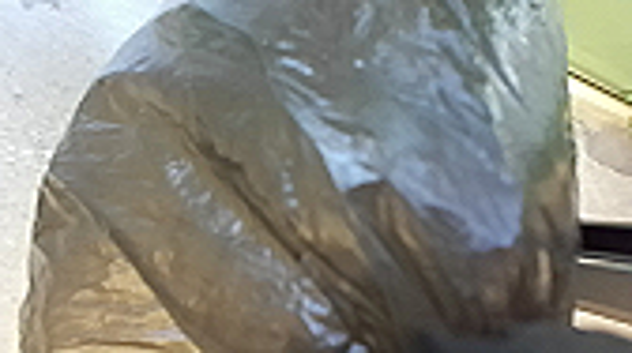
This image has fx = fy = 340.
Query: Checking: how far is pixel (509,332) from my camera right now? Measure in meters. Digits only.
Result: 0.106
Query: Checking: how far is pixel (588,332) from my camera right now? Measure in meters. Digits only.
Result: 0.069
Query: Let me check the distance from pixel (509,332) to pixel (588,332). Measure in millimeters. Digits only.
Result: 41
